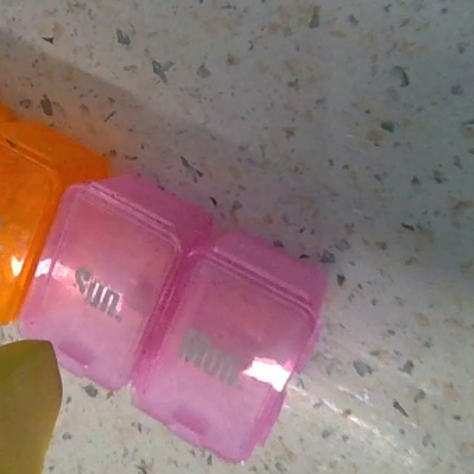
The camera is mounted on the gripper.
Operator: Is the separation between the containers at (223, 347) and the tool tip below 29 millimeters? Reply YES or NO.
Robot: YES.
